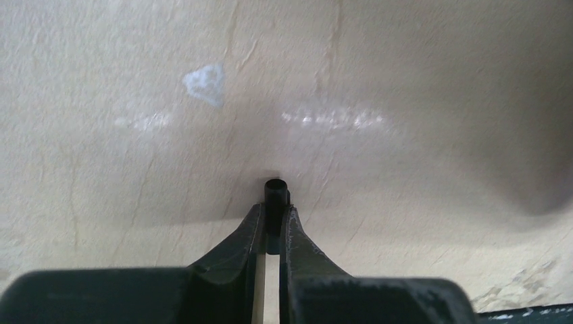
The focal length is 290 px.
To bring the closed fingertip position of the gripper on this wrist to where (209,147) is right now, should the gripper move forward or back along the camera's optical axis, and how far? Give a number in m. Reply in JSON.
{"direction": "back", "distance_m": 0.018}

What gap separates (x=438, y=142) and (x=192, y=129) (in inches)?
4.80

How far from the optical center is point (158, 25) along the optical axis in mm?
104

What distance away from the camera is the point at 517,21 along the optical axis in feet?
0.41

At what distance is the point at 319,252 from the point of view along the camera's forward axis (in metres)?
0.09

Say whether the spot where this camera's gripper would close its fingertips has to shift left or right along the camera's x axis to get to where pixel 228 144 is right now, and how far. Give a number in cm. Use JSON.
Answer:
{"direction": "left", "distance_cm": 2.0}

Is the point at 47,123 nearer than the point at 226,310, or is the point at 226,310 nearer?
the point at 226,310

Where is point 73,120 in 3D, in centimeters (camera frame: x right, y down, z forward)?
(-8.7, -1.8, 11.5)

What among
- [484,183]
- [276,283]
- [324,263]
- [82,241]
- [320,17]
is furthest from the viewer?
[484,183]

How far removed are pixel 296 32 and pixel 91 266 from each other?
15.5 cm

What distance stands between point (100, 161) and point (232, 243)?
75 mm

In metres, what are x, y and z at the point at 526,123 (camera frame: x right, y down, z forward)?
(0.126, -0.022, 0.154)

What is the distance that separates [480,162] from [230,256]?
148 mm

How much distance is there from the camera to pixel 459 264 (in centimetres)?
20.4

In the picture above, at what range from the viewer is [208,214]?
14.8cm

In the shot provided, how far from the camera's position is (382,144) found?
0.14 meters

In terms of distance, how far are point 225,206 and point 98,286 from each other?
0.12m

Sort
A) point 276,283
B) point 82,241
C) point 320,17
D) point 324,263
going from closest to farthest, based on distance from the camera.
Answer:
1. point 276,283
2. point 324,263
3. point 320,17
4. point 82,241

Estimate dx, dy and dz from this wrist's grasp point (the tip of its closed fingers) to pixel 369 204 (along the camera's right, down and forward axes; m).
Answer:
(0.052, -0.002, 0.014)

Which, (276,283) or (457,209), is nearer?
(276,283)

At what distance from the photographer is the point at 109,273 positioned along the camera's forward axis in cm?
3.4

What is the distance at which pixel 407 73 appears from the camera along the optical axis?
12.9cm

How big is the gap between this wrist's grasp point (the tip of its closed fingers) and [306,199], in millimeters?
18

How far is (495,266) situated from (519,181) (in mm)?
77

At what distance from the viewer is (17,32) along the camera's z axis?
98 millimetres

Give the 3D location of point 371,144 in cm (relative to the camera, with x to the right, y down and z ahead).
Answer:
(4.0, -1.0, 14.4)
